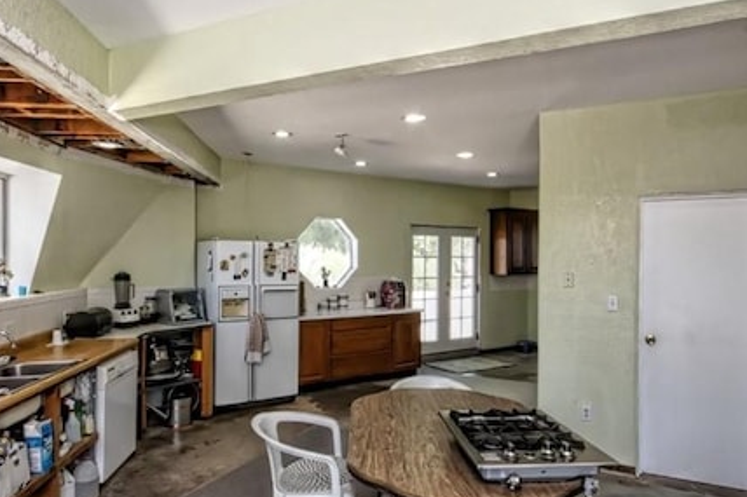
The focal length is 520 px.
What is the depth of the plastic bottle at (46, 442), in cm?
260.7
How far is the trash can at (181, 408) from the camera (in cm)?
453.1
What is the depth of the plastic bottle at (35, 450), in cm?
252.9
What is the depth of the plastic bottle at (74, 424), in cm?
297.3
